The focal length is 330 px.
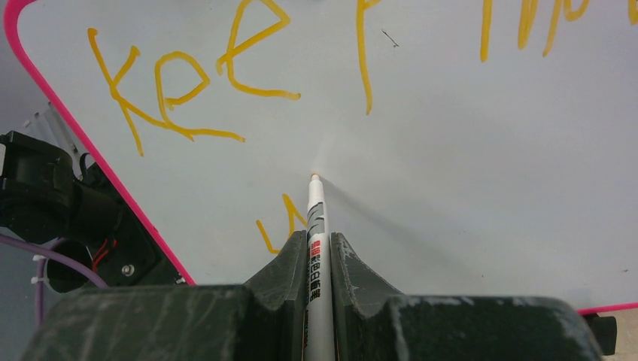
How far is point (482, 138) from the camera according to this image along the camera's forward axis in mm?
185

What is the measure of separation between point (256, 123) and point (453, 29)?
0.367ft

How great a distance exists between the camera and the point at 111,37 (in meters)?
0.163

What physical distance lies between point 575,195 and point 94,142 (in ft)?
0.983

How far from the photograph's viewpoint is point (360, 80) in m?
0.170

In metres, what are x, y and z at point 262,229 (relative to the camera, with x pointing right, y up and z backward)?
(-0.043, -0.030, -0.227)

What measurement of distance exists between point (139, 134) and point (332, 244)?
141 millimetres

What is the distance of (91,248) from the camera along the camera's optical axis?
1.299 ft

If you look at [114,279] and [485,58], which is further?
[114,279]

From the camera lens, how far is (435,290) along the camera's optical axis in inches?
9.82

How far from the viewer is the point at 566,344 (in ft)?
0.102

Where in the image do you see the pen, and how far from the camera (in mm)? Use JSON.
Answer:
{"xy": [314, 218], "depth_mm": 140}

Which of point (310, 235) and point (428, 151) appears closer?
point (310, 235)

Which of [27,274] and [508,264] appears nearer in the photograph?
[508,264]

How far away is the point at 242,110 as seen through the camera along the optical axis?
181mm

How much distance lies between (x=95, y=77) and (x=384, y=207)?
18.2cm

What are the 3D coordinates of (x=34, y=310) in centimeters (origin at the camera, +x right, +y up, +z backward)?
(-35.5, -15.3, -39.4)

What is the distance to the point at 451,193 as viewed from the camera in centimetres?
20.5
